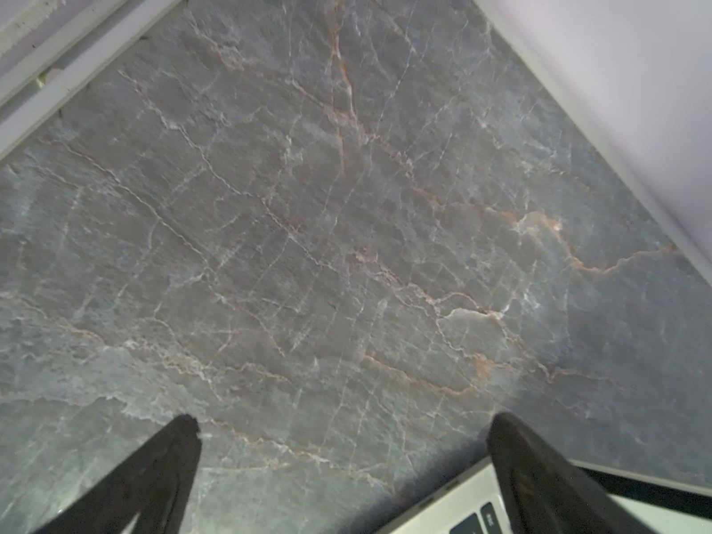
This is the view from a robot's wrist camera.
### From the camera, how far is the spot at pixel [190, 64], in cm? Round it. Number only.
13

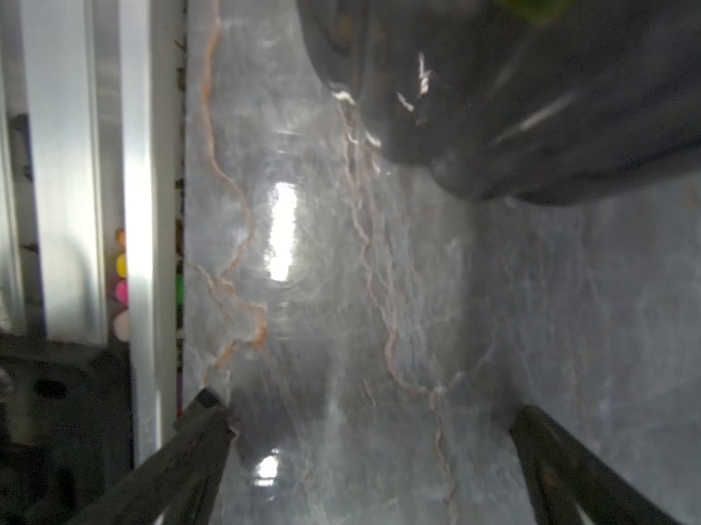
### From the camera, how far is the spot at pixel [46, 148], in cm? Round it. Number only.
10

